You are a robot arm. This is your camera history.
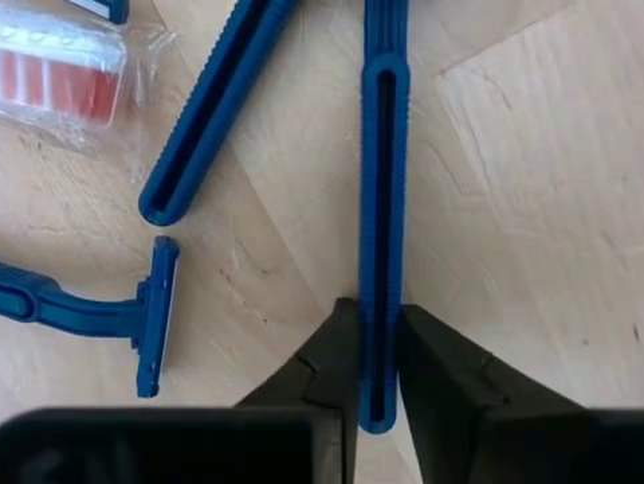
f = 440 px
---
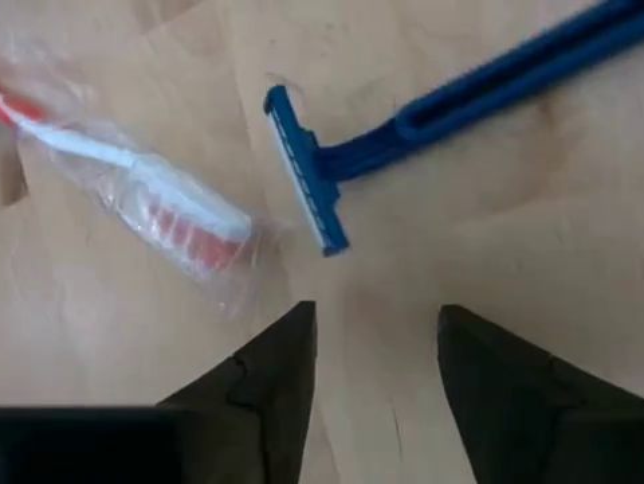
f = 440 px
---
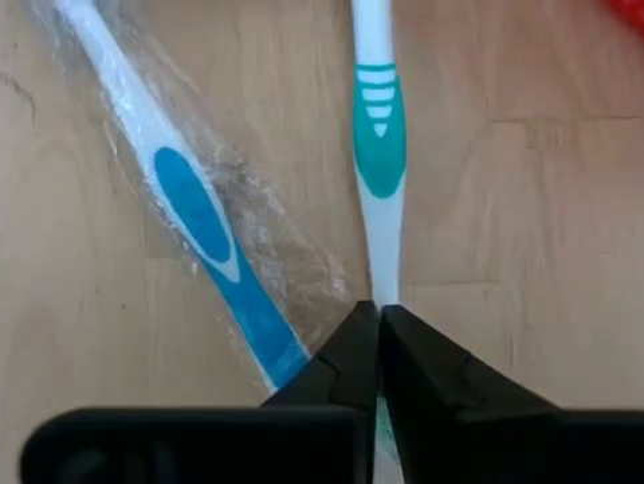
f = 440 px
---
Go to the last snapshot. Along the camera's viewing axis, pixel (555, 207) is 0.113m out.
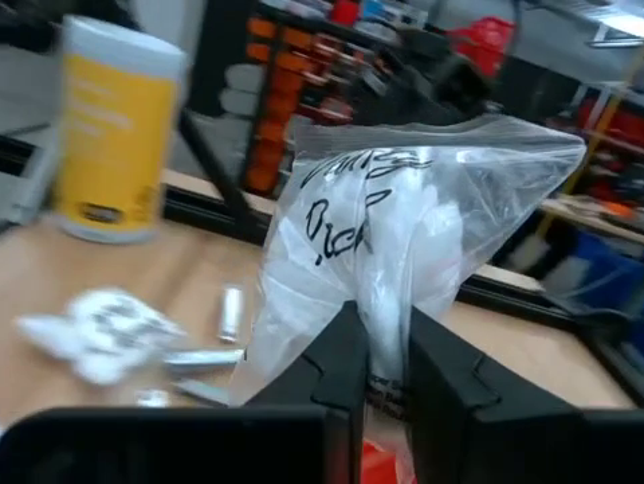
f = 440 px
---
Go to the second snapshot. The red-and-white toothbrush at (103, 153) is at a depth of 0.144m.
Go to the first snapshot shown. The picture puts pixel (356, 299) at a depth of 0.100m.
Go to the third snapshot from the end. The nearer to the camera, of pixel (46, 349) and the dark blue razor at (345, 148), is the dark blue razor at (345, 148).
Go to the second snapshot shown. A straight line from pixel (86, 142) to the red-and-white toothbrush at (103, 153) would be 0.009m long.
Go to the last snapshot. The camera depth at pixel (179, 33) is 3.139m.
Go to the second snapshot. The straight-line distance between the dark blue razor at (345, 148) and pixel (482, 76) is 0.035m.
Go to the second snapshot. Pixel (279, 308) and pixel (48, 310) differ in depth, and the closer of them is pixel (279, 308).
